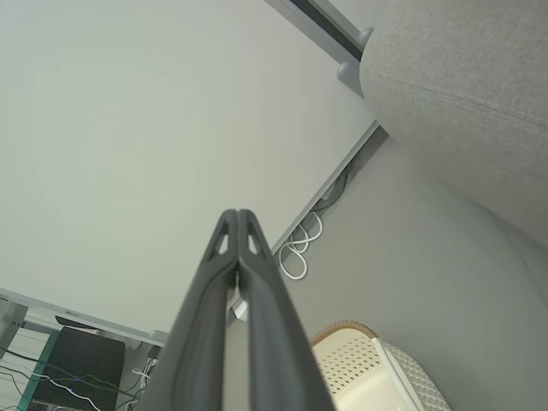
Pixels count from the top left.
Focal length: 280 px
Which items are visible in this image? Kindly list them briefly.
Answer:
Gripper, perforated basket, white panel, cables, grey fabric-covered object, dark box-like equipment
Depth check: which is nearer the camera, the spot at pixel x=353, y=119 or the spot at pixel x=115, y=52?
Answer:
The spot at pixel x=115, y=52
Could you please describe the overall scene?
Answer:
The view is tilted and shows a grey gripper in the foreground, with a large pale panel on the left and a grey fabric-covered object at the upper right. A cream perforated basket sits near the bottom, and a white cable lies loosely coiled beside the panel. Dark equipment and assorted cables are visible in the lower left corner.
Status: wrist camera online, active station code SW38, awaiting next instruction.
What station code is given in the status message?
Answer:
The active station code is SW38.
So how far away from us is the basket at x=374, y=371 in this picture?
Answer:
20.2 in
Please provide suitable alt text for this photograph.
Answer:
A grey two-fingered gripper points towards a grey surface with a perforated basket, a large white panel and a coiled white cable nearby.
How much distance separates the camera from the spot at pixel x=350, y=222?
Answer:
29.9 in
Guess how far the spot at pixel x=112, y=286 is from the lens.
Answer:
30.2 in
